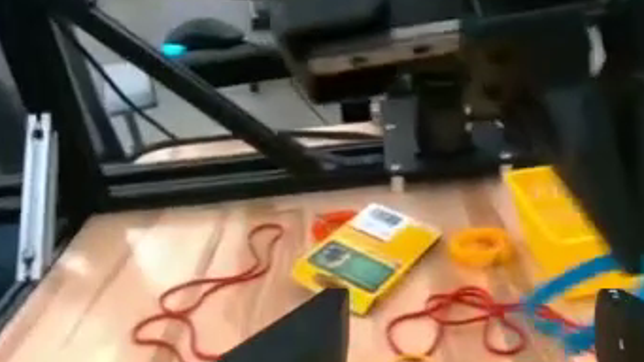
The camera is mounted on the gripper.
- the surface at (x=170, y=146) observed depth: 30.1 inches.
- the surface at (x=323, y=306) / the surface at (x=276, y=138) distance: 20.6 inches.
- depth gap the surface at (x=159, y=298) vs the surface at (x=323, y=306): 15.6 inches.
